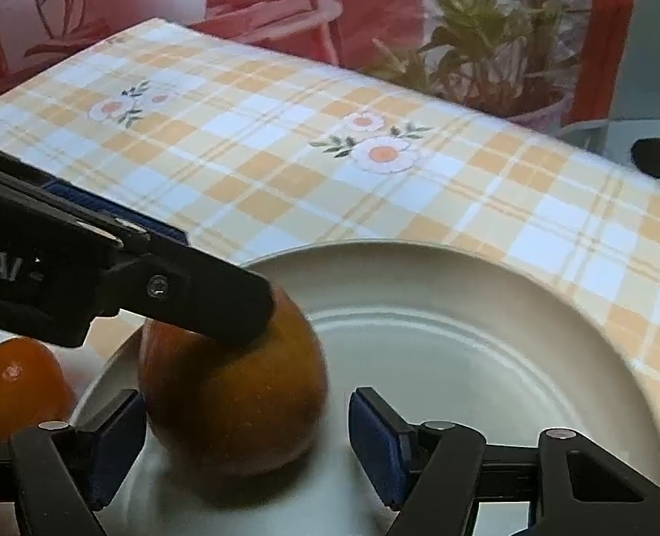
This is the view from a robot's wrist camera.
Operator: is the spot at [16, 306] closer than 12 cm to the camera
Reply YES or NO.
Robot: YES
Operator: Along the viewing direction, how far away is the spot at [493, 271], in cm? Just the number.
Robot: 20.6
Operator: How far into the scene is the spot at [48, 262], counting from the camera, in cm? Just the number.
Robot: 7.2
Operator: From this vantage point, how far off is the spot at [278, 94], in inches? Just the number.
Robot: 14.7
